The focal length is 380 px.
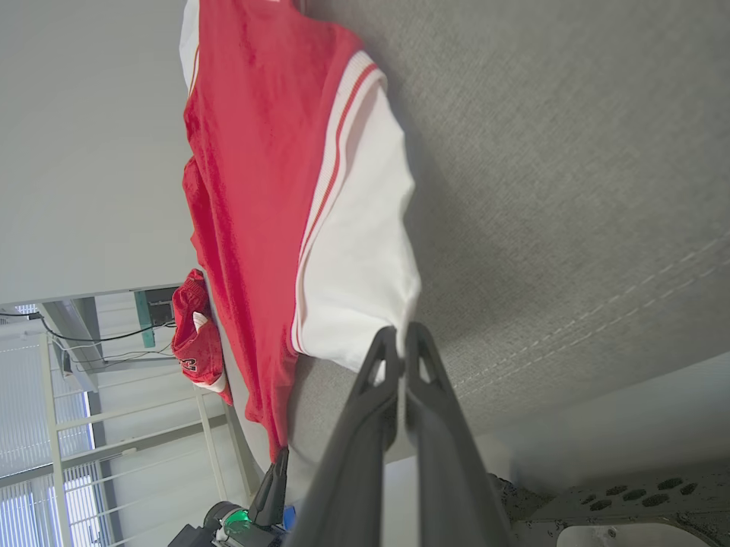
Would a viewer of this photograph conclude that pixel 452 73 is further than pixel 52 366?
No

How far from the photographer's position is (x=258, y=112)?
0.237 m

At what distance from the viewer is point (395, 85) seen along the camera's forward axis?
15.1 centimetres

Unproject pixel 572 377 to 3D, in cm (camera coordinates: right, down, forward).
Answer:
(9.5, 4.8, 16.4)

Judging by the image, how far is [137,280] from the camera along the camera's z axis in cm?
120.1

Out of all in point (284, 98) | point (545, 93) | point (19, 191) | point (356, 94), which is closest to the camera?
point (545, 93)

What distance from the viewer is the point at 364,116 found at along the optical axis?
6.10 inches

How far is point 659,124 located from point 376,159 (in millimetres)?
96

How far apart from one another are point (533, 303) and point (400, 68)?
0.354ft

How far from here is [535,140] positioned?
116 mm

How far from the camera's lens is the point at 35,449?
5.555 feet

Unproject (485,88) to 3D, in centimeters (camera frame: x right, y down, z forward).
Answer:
(4.1, -6.3, 12.2)

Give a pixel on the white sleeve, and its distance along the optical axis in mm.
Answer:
[359,267], 154 mm

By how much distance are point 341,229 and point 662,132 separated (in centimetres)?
11.9

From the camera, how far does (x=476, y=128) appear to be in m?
0.130

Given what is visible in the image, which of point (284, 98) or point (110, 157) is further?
point (110, 157)

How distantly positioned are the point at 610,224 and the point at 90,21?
31.46 inches

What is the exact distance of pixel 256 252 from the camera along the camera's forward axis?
322 millimetres
